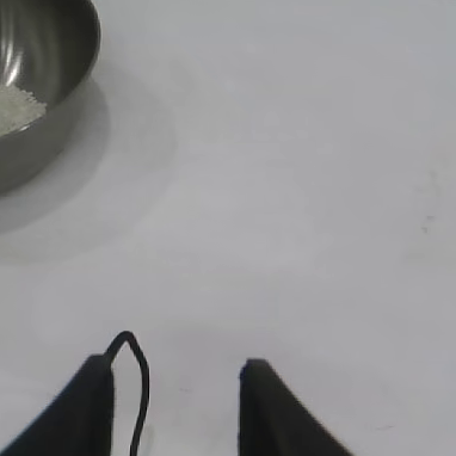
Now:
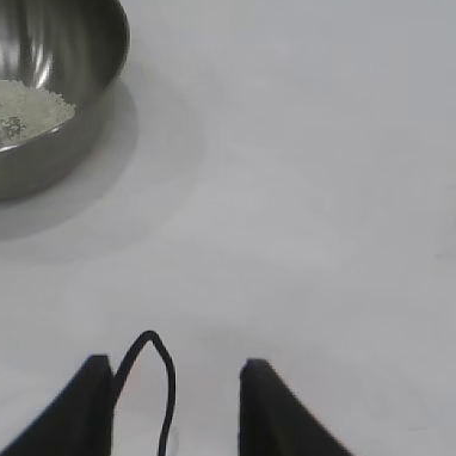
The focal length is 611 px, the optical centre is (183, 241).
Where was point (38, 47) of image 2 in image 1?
[8, 45]
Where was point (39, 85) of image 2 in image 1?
[9, 83]
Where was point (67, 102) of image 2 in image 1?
[38, 100]
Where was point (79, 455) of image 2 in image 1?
on the gripper
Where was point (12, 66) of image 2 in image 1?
out of view
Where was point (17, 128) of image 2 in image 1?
out of view
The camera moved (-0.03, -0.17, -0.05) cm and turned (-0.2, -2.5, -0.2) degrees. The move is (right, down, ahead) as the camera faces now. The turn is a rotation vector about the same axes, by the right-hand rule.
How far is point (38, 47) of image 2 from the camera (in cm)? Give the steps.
Same point in image 1: (8, 45)
Lens distortion: small
Without the rotation = (8, 45) rotated by (0.2, 2.5, 0.2) degrees = (37, 44)
Disparity in y = 44 - 47 = -3 px, too small to triangulate
Estimated depth ≈ 43.8 cm
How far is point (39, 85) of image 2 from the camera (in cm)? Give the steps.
Same point in image 1: (9, 83)
Lens distortion: small
Without the rotation = (9, 83) rotated by (0.2, 2.5, 0.2) degrees = (38, 82)
Disparity in y = 82 - 85 = -3 px, too small to triangulate
Estimated depth ≈ 44.1 cm
